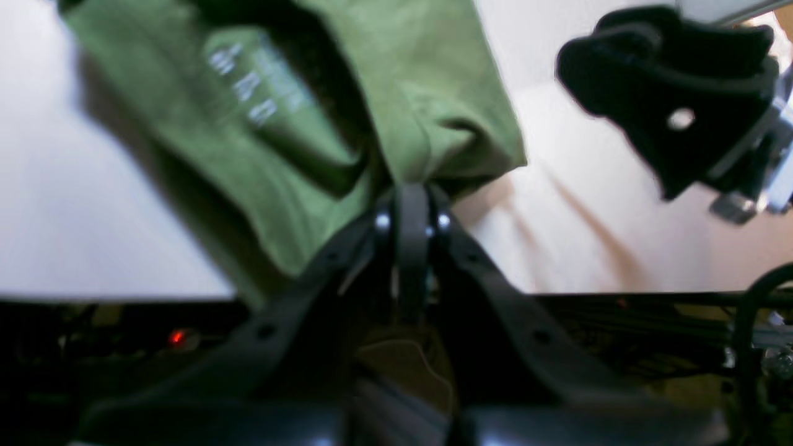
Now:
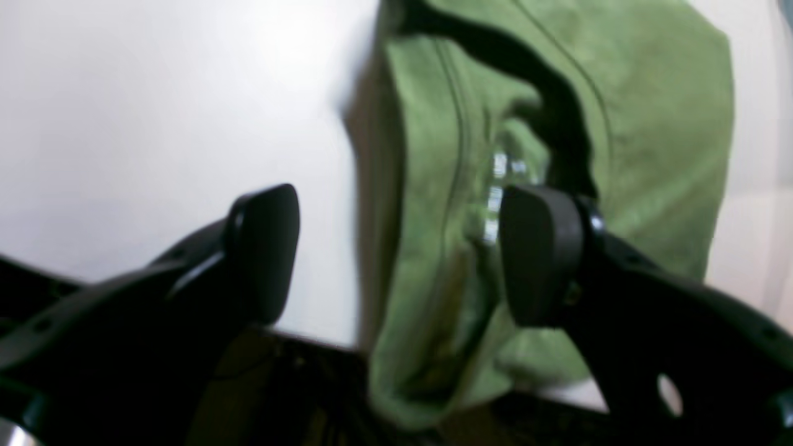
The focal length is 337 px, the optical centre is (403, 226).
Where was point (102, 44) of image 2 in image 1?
out of view
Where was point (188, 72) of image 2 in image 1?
out of view
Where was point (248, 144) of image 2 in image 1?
out of view
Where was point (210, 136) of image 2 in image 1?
out of view
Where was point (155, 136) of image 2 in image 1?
out of view
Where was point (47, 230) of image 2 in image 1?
out of view
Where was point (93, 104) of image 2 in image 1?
out of view
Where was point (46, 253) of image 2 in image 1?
out of view
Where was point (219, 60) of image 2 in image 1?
out of view
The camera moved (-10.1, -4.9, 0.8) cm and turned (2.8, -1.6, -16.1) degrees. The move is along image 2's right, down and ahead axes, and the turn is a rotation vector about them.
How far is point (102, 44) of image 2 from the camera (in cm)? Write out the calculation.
Same point in image 1: out of view, so can't triangulate
Depth by eye ≈ 11.4 cm
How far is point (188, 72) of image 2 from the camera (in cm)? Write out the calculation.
Same point in image 1: out of view, so can't triangulate
Depth by eye ≈ 12.4 cm
